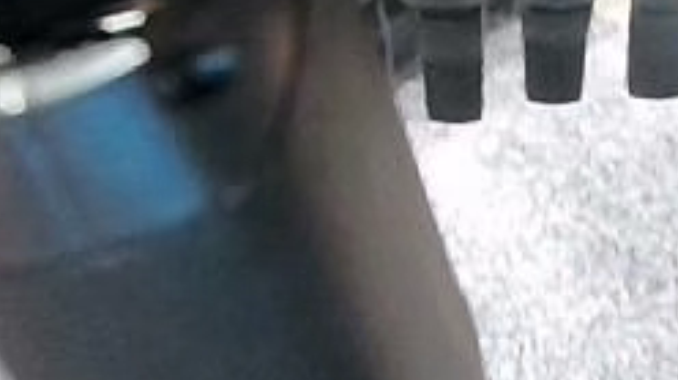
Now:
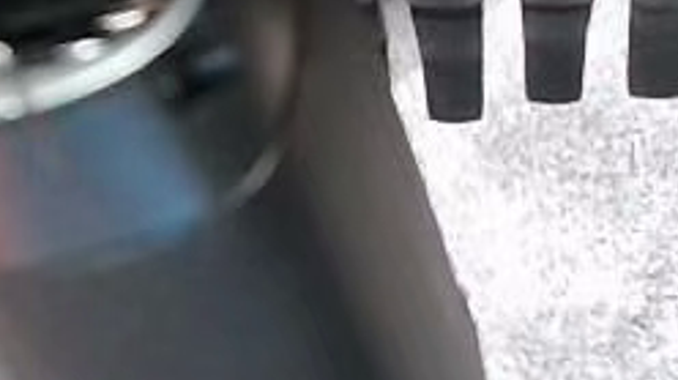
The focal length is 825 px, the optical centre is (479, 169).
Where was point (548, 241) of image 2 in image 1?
out of view
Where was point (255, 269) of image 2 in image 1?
on the gripper
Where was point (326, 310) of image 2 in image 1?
on the gripper
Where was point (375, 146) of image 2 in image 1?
on the gripper
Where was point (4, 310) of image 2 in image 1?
on the gripper
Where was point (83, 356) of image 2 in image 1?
on the gripper
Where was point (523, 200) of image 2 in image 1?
out of view
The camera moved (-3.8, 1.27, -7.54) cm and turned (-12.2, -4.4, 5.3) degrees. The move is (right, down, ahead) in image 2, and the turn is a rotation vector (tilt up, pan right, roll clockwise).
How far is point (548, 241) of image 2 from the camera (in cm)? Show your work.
Match in image 1: out of view, so can't triangulate
Depth: about 54.3 cm
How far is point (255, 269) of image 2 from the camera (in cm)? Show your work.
Match in image 1: it moves with the camera, so can't triangulate
Depth: about 6.5 cm
